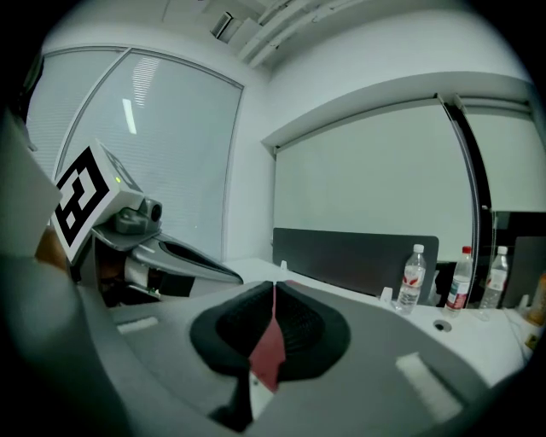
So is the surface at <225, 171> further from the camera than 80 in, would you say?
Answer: Nope
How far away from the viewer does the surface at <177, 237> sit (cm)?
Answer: 68.9
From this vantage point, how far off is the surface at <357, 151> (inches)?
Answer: 24.4
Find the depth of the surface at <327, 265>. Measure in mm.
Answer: 543
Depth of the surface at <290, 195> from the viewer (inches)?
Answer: 38.8
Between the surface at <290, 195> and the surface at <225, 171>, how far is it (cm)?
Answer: 52.4
